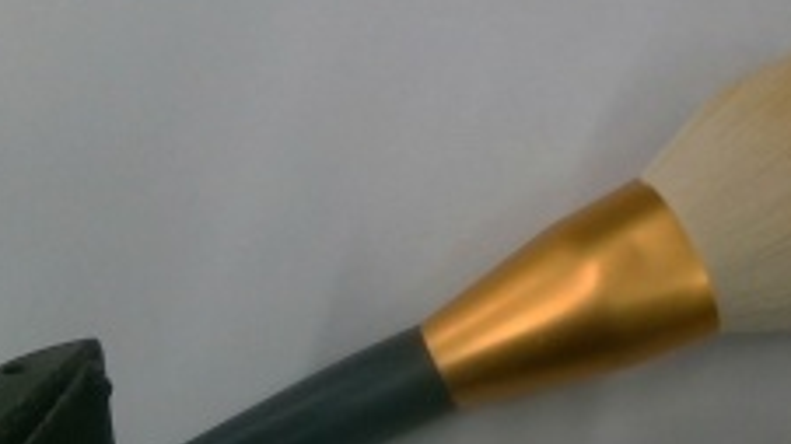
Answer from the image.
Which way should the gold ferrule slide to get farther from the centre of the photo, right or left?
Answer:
right
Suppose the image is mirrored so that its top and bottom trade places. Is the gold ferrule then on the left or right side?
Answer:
right
